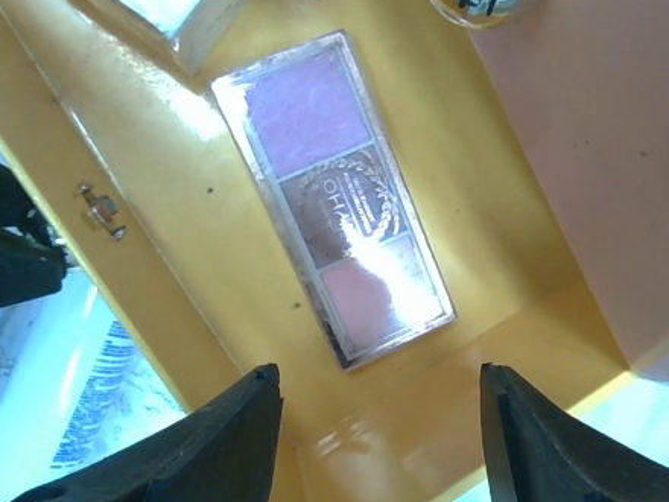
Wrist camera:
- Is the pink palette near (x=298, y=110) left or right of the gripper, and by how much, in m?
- left by 0.029 metres
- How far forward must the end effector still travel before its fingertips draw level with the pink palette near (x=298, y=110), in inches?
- 3.6 inches
